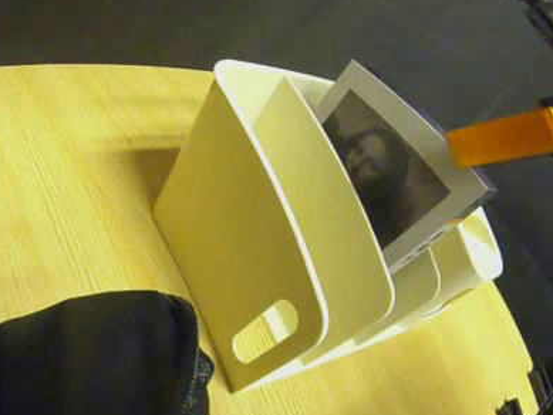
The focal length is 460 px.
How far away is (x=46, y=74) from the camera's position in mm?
557

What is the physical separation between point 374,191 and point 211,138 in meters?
0.156

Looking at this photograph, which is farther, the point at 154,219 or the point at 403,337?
the point at 403,337

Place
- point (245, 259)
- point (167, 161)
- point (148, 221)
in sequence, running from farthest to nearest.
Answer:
point (167, 161) → point (148, 221) → point (245, 259)

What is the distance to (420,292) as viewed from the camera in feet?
1.394

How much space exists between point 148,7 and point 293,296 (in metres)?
0.478

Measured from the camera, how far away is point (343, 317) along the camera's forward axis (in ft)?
1.293

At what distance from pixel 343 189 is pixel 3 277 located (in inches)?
11.84

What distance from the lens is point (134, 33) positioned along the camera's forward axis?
23.59 inches

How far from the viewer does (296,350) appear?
1.040ft

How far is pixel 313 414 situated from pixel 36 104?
1.661ft

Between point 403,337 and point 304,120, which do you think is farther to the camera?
point 403,337

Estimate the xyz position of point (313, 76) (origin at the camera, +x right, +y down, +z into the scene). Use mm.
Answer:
(101, -299, 905)

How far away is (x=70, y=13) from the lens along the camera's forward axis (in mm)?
504

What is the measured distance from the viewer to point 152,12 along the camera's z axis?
57.6cm

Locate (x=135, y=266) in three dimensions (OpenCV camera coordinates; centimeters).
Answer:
(-13.1, 6.2, 40.5)

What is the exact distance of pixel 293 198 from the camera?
436 millimetres

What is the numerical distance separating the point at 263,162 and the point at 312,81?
0.174 meters

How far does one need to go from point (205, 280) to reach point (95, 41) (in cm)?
42.0

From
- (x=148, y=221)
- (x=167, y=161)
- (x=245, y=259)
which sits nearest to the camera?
(x=245, y=259)

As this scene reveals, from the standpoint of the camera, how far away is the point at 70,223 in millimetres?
399

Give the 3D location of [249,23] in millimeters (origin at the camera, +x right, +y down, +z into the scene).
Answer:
(-4, -331, 687)

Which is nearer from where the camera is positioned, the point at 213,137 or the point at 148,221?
the point at 213,137
